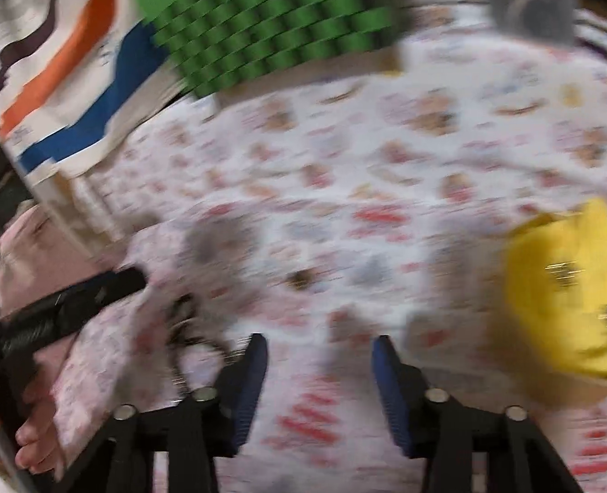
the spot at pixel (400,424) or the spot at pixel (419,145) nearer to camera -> the spot at pixel (400,424)
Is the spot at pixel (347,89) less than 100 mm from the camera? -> no
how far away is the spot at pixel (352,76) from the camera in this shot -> approx. 174 mm
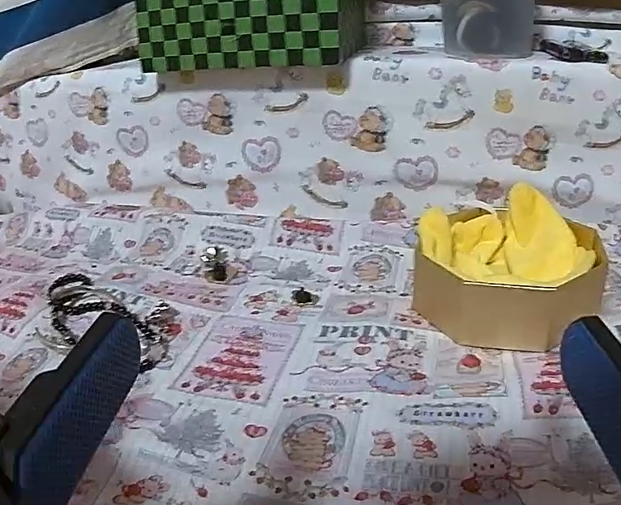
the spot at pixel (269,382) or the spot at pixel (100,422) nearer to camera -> the spot at pixel (100,422)
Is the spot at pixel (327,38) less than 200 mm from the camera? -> no
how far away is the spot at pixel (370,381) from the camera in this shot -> approx. 246 mm
